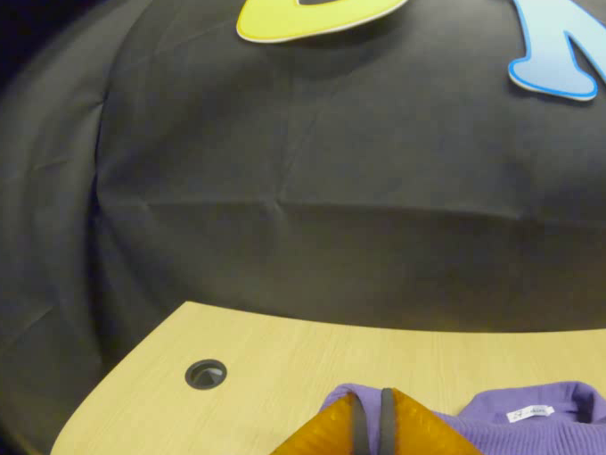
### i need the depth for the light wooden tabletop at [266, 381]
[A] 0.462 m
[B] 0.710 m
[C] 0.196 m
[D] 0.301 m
[D]

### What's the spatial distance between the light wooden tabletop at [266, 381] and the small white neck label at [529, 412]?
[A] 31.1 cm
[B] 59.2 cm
[A]

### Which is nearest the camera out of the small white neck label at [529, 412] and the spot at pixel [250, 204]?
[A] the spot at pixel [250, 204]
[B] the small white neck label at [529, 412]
[B]

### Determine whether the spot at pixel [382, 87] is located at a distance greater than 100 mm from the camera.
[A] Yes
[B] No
[A]

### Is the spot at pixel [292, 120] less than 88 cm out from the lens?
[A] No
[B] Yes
[B]

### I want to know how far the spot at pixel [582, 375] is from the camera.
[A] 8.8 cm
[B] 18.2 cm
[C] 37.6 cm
[B]

